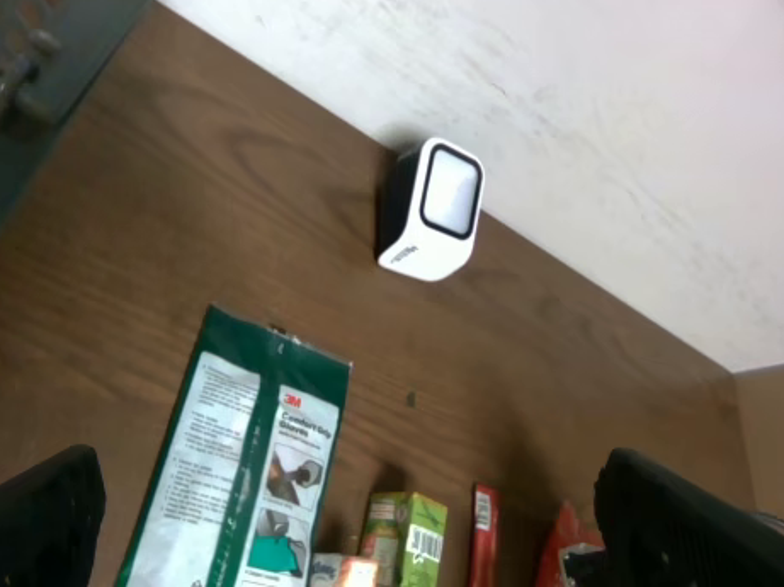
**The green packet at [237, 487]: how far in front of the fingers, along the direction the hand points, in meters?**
0.218 meters.

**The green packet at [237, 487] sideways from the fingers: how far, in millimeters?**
Left by 78 millimeters.

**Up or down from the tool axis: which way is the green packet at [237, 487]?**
Down.

